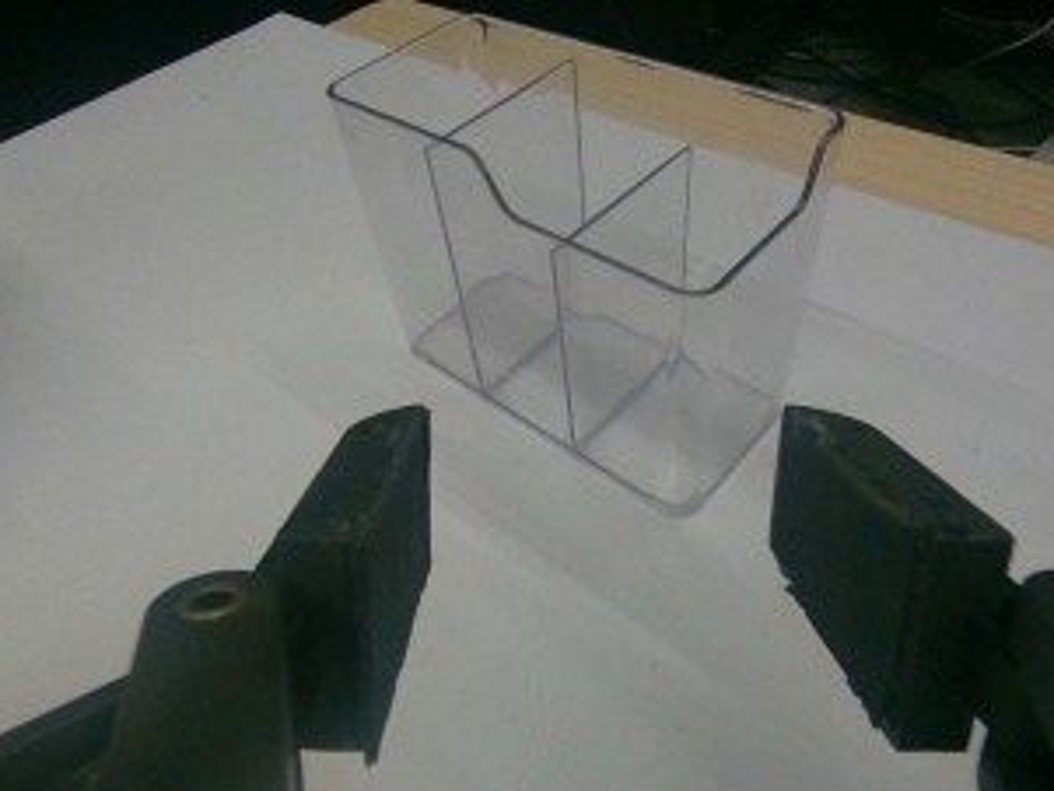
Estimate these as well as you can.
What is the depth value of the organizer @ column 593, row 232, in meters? Maybe 0.19 m.
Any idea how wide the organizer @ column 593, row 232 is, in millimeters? About 132 mm across.
